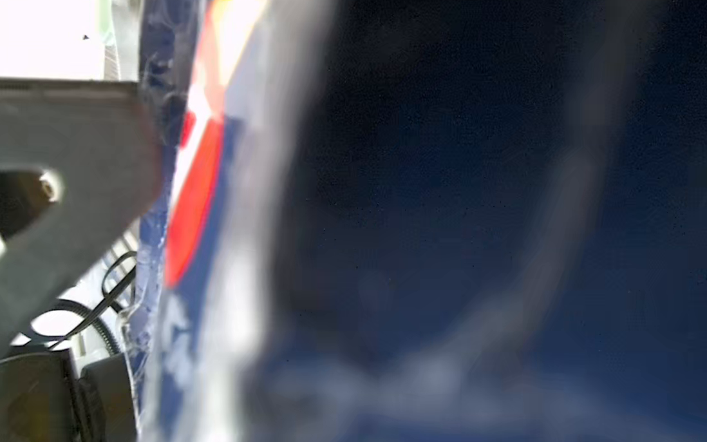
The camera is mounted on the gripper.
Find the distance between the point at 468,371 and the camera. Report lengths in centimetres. 4.7 centimetres
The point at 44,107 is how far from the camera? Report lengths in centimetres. 5.8 centimetres
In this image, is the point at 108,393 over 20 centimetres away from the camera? yes
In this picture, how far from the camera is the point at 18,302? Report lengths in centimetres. 6.4 centimetres
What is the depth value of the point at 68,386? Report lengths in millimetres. 278 millimetres
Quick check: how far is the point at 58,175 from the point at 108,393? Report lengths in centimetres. 28.4 centimetres
